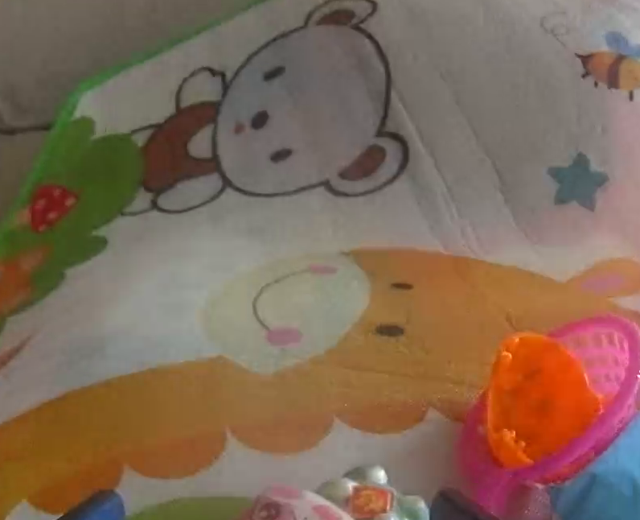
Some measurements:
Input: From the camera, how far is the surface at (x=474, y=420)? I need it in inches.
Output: Roughly 8.2 inches.
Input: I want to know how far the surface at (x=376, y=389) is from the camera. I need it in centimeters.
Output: Looks like 25.3 centimeters.
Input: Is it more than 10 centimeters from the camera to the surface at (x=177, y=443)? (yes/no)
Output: Yes.
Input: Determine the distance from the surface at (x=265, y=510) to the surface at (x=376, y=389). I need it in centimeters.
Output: They're about 10.6 centimeters apart.
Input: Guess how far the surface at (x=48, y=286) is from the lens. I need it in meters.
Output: Estimated at 0.436 meters.
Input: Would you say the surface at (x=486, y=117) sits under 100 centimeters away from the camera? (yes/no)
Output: Yes.
